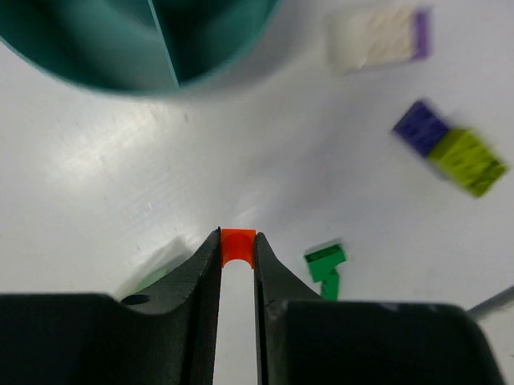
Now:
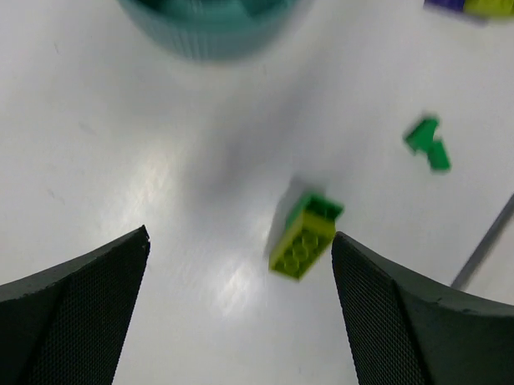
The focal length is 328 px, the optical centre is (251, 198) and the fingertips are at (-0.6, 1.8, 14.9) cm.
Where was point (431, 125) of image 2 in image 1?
[336, 257]
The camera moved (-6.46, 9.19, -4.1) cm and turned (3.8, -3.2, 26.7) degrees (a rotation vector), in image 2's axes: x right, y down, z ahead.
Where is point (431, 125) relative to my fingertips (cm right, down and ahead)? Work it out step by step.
Match in image 1: (336, 257)
Lens distortion: small
With the camera's turn undone = (336, 257) rotated by (-3.8, 3.2, -26.7) degrees = (379, 230)
Disparity in y = 230 - 125 = 105 px
Pixels from centre = 230 - 198 = 32 px
Depth = (focal length * move down - pixels from centre * move ahead) / disparity = (328 * 9.19 - 32 * (-4.1)) / 105 = (3014.32 - (-131.2)) / 105 = 3145.52 / 105 = 30.0 cm
Right of the camera ~ 16.7 cm
Down from the camera ~ -6.7 cm
Offset = (right, down, depth) - fingertips = (16.7, -6.7, 30.0) - (-0.6, 1.8, 14.9) = (17.3, -8.5, 15.1) cm
If I closed now, would that point be between the fingertips? no
